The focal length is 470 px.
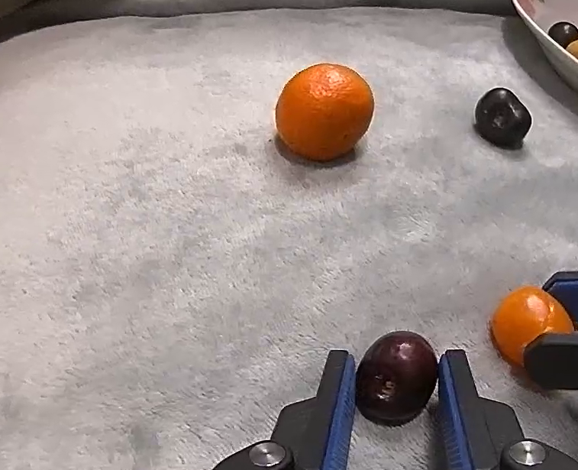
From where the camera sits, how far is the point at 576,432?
4.35 inches

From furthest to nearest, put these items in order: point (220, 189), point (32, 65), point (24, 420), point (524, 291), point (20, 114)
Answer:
point (32, 65) → point (20, 114) → point (220, 189) → point (524, 291) → point (24, 420)

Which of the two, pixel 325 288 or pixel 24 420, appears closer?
pixel 24 420

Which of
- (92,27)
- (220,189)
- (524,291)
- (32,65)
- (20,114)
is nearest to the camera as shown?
(524,291)

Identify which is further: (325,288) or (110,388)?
(325,288)

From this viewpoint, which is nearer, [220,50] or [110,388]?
[110,388]

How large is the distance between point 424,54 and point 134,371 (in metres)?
0.215

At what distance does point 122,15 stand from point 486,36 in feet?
0.754

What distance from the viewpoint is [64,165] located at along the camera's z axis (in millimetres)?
168

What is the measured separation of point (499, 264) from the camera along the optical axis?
0.153 meters

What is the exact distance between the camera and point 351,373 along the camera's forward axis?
11.1 cm

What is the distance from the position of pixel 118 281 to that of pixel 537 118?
0.691 ft

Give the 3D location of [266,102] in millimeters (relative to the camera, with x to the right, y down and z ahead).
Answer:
(-11, -57, 199)

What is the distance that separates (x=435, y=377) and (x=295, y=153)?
98 mm

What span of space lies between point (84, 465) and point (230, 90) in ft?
0.522

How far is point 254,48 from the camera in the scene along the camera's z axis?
0.744 ft

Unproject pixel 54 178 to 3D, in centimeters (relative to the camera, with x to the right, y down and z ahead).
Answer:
(-9.1, -2.1, 16.3)

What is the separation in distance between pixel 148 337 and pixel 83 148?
3.46 inches

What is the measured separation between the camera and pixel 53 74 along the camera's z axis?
0.204 meters

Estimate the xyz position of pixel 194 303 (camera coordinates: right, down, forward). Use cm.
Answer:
(-2.9, 2.0, 13.7)

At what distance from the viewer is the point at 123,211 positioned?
15.6 cm

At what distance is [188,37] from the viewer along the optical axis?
22.9cm

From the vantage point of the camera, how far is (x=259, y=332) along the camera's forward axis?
0.434 ft
